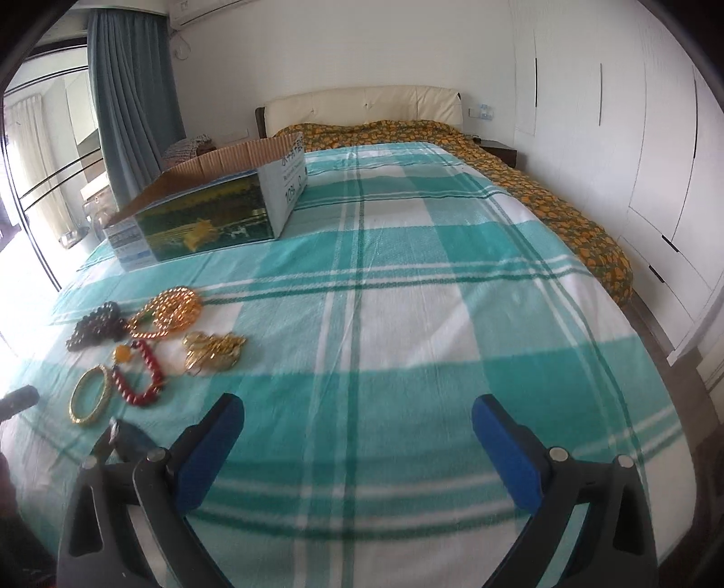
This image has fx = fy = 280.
Input: Note to self: check how much farther the spot at (355, 134) is from the camera than the spot at (178, 312). In m, please.
Output: 1.541
Input: When you look at this photo, can you tell me which of the two, the spot at (528, 267) or the spot at (276, 144), is positioned farther away from the camera that took it?
Output: spot at (276, 144)
Input: Not the pixel distance, the real one: how far is the spot at (564, 313) from the spot at (528, 267)? In m, please.
Output: 0.060
Input: Between the spot at (564, 313) and the spot at (498, 125), what's closest to the camera?
Output: spot at (564, 313)
Input: Estimate how far from the lens the spot at (197, 354) is. In m, please.
Output: 0.170
